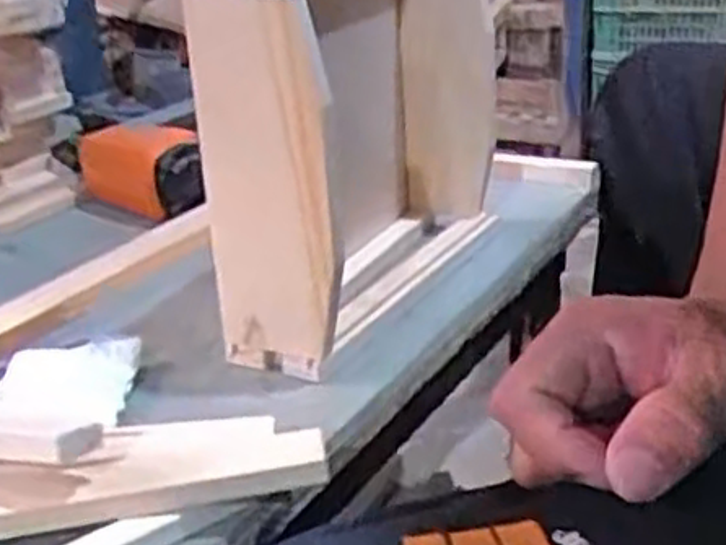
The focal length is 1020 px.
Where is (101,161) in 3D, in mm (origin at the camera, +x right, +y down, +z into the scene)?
(-210, -89, 830)

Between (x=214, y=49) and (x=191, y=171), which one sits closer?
(x=214, y=49)

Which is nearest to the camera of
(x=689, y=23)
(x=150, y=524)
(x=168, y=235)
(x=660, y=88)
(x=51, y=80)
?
(x=150, y=524)

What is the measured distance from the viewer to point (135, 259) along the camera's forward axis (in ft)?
2.161

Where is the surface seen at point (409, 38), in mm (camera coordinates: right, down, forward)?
(31, -154, 669)

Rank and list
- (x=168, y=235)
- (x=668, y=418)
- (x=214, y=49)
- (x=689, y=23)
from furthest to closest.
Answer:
(x=689, y=23) → (x=168, y=235) → (x=214, y=49) → (x=668, y=418)

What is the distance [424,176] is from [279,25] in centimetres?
26.4

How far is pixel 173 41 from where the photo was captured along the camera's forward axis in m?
2.523

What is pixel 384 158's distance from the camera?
69.9cm

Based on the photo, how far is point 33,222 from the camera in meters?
0.764

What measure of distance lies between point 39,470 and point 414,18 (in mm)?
381

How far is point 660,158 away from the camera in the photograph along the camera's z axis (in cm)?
73.8

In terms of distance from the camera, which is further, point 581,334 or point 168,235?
point 168,235

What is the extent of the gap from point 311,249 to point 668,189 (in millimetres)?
341

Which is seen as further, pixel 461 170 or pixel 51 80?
pixel 51 80

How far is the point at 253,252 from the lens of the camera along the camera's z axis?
1.699 ft

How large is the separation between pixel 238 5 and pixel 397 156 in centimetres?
25.1

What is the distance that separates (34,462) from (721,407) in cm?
27.3

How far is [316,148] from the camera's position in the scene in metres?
0.481

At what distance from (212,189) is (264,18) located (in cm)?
9.4

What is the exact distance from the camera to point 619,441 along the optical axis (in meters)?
0.324

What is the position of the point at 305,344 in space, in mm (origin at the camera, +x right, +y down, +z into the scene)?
(-29, 36, 521)

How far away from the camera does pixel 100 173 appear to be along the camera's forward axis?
82.0cm
